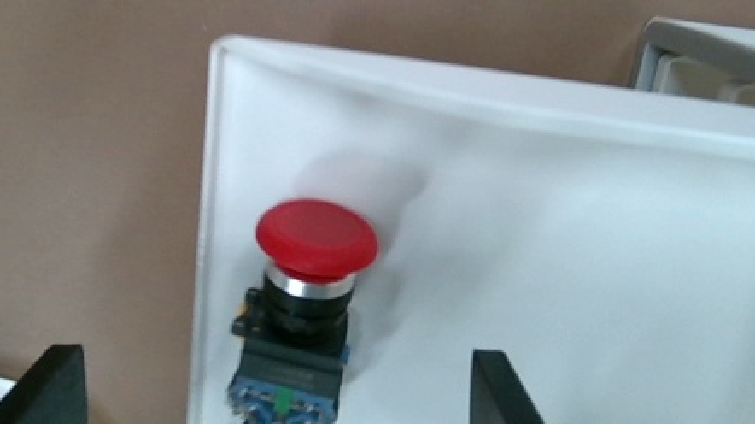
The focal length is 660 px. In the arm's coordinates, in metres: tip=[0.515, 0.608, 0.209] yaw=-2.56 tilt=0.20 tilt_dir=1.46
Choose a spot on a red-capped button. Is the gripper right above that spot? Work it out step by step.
Red-capped button: pixel (316, 241)
Going straight down, the gripper lands at: (306, 287)
Error right in the picture ~ 0.002 m
Error up in the picture ~ 0.012 m
Picture right, in the arm's axes = (cos(yaw), sin(yaw)) = (cos(-2.56), sin(-2.56)) = (-0.836, -0.549)
Picture up, in the arm's axes = (-sin(yaw), cos(yaw)) = (0.549, -0.836)
Move = error right * picture right + error up * picture up = 0.002 * (-0.836, -0.549) + 0.012 * (0.549, -0.836) = (0.005, -0.011) m
Goal = tip + move = (0.515, 0.608) + (0.005, -0.011) = (0.520, 0.597) m
Length of the move = sqrt(0.005**2 + (-0.011)**2) = 0.012 m
Lined up (within 0.02 m)? 0.012 < 0.02, so yes
